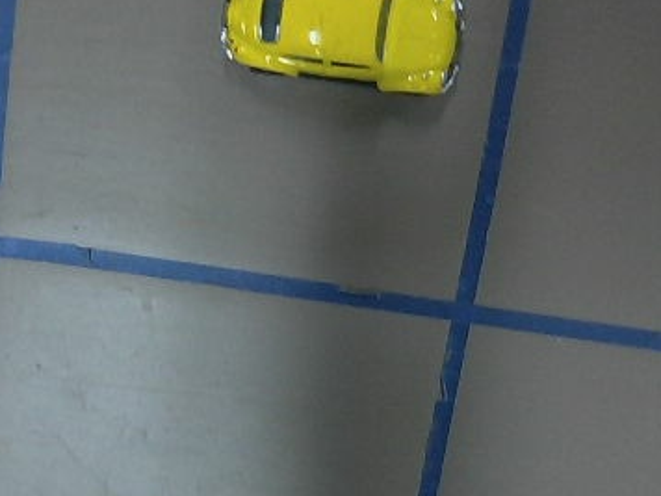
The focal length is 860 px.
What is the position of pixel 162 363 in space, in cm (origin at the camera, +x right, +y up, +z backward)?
(-8.6, -5.9, -43.3)

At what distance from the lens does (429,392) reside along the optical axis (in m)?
0.448

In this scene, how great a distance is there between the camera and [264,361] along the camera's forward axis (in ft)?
1.438

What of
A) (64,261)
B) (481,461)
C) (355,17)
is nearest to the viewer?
(355,17)

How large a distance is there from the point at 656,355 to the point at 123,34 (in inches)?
12.35

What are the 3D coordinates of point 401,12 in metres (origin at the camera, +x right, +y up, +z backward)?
(0.031, 0.105, -0.395)

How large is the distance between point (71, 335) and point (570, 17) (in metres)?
0.291

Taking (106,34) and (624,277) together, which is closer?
(106,34)

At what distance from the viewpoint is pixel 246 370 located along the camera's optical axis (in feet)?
1.437

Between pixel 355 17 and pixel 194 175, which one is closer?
pixel 355 17

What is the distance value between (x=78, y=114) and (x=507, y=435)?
0.273 m

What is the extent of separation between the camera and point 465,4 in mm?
428

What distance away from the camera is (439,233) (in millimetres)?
439

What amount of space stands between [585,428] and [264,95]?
0.239 metres

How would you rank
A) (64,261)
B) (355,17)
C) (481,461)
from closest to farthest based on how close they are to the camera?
1. (355,17)
2. (64,261)
3. (481,461)

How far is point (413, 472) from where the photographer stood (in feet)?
1.483

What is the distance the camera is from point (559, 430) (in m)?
0.456

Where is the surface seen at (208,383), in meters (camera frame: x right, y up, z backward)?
(-0.063, -0.070, -0.437)

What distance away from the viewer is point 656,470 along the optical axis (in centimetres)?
46.4

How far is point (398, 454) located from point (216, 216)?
0.514ft

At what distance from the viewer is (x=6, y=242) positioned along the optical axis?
42.0cm

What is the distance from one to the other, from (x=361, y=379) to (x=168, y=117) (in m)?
0.164
